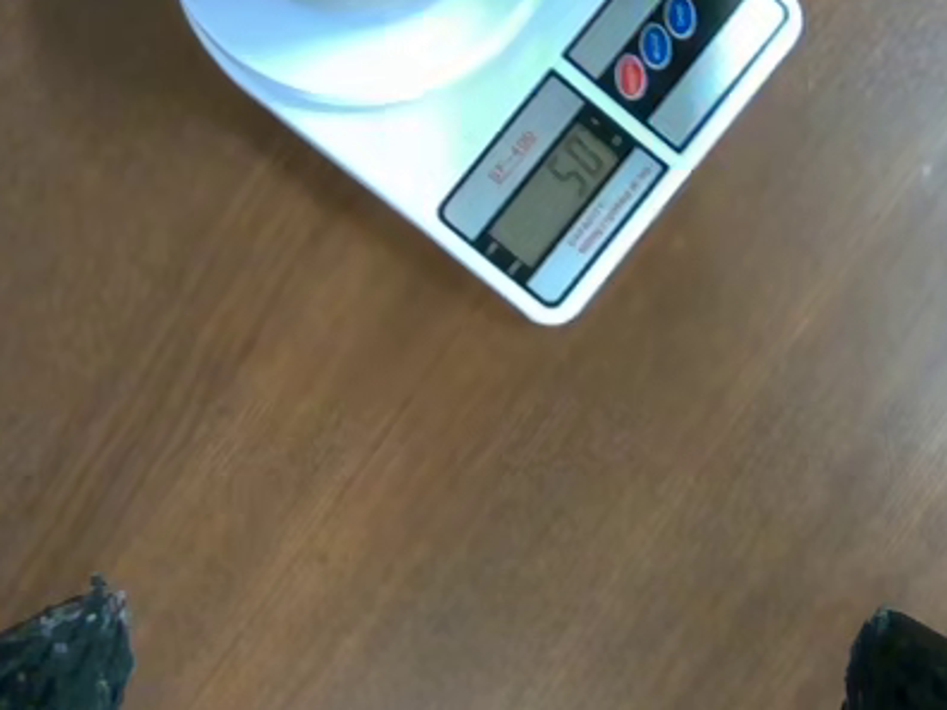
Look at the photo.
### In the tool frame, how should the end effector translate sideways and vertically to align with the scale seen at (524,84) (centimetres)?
Right: 0.9 centimetres / up: 4.2 centimetres.

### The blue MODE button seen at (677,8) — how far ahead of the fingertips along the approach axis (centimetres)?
24.0 centimetres.

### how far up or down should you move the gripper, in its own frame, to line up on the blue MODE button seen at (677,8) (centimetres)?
Up: 6.8 centimetres.

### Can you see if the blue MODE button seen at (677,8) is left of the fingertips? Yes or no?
No.

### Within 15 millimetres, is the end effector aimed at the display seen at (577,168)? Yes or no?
No.

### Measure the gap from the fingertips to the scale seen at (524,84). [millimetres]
229 millimetres.

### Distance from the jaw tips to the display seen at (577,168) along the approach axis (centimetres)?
21.4 centimetres.

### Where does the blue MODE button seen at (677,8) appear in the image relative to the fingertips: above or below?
Above.

